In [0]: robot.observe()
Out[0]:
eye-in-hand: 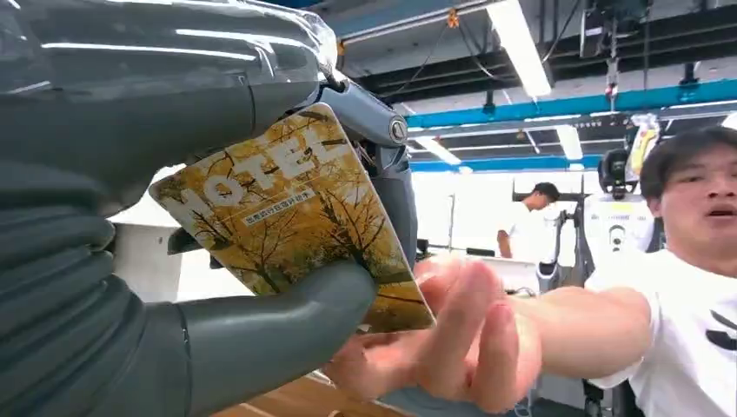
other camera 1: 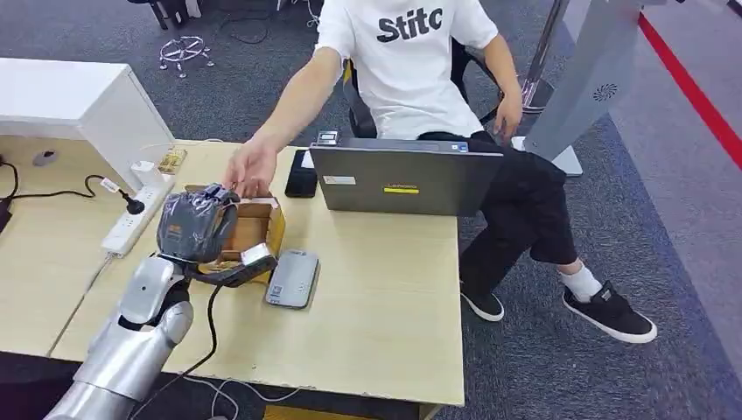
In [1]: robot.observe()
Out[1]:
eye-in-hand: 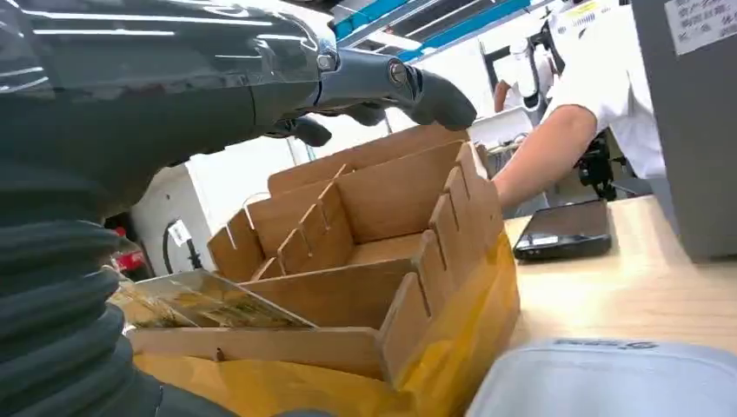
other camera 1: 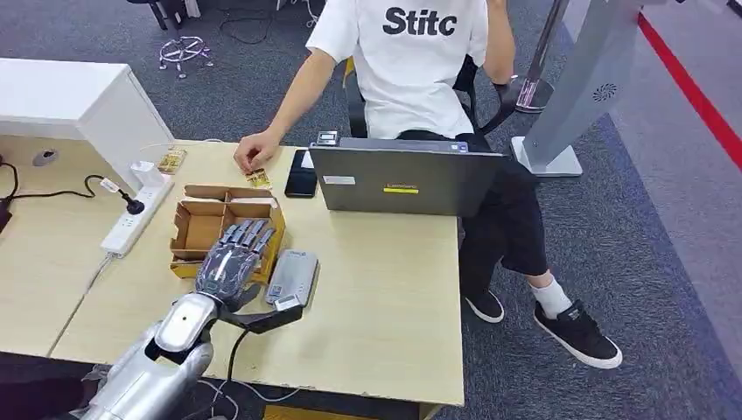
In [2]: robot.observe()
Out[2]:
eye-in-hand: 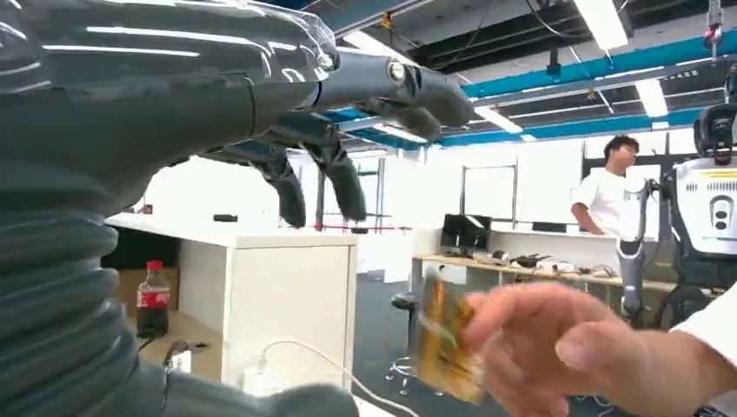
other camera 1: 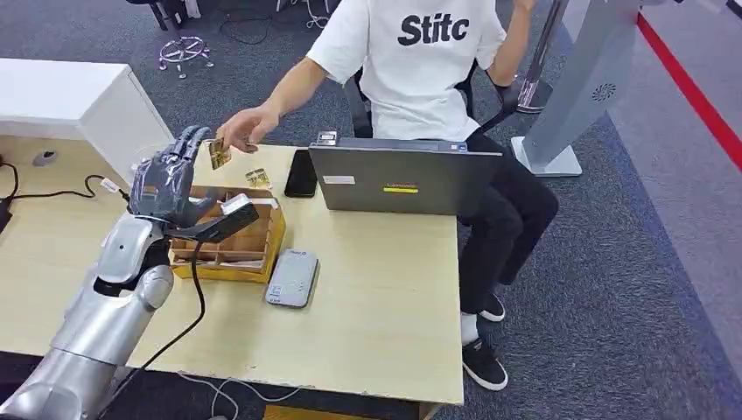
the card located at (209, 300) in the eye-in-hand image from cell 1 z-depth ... 0.5 feet
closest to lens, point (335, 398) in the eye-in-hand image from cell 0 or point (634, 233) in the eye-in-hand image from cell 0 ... Point (335, 398) in the eye-in-hand image from cell 0
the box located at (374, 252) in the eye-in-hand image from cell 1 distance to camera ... 0.9 feet
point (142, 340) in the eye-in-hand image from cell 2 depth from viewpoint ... 2.5 feet
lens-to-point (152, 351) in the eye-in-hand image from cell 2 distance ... 2.4 feet
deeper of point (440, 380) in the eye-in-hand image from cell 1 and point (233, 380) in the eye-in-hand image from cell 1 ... Point (233, 380) in the eye-in-hand image from cell 1
